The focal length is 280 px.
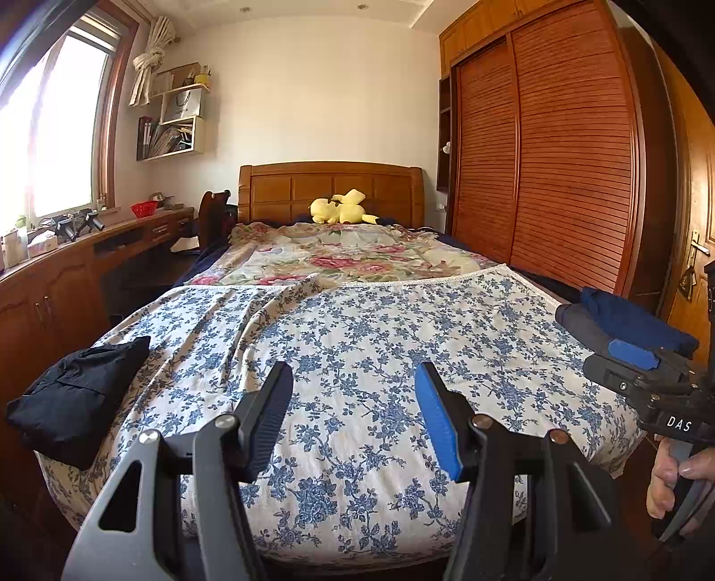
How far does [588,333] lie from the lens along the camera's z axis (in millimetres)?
479

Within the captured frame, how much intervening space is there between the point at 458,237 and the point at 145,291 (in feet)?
6.509

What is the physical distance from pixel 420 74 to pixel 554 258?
1.987 m

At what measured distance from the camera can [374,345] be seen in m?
0.602

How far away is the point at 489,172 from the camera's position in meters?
1.348

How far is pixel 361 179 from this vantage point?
2006mm

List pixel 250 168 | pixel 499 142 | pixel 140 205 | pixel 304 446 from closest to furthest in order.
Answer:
pixel 304 446
pixel 499 142
pixel 140 205
pixel 250 168

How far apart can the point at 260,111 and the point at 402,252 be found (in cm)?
162.0

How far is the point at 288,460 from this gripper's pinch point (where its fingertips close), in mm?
254

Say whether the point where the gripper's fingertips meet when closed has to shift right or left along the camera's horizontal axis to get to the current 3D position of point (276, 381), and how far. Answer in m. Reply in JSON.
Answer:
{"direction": "left", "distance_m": 0.031}

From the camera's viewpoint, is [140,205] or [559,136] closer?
[559,136]

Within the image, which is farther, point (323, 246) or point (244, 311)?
point (323, 246)

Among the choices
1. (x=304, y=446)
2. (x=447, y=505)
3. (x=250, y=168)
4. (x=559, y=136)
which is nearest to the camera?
(x=447, y=505)

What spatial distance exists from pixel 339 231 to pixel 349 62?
1.534m

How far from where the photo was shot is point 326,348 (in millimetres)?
584

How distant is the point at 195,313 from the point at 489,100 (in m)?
1.826

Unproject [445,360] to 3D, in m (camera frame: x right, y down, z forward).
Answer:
(0.190, 0.135, 0.543)

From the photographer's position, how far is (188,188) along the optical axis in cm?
185.1

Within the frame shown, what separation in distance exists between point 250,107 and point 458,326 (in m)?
2.186

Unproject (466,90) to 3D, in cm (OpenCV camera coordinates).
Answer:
(77.8, -142.8, 138.6)

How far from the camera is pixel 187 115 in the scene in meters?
1.443

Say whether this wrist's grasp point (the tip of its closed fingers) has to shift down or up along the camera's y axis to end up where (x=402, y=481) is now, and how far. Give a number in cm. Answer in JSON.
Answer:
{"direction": "down", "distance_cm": 18.9}

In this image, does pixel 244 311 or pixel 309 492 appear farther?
pixel 244 311

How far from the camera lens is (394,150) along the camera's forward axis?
6.632 ft

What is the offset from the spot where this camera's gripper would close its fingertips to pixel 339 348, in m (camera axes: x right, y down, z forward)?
(-0.032, 0.078, 0.455)

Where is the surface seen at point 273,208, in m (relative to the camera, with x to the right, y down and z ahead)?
(-0.617, -0.669, 1.934)

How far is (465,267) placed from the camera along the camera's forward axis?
42.89 inches
